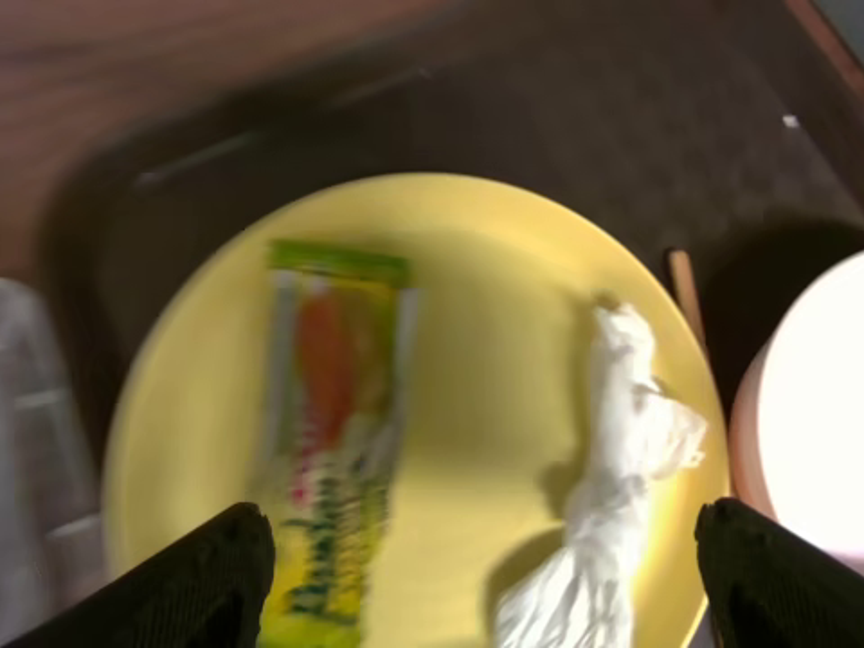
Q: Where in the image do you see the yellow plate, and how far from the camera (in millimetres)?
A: x=476, y=272, 210 mm
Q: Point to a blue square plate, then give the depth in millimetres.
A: I can't tell, because I don't see any blue square plate.
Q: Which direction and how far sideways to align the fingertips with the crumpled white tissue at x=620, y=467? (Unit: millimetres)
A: 42 mm right
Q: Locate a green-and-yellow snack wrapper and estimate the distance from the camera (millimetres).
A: x=332, y=450, 185 mm
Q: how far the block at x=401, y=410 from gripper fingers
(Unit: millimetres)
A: I can't find the block in this picture.
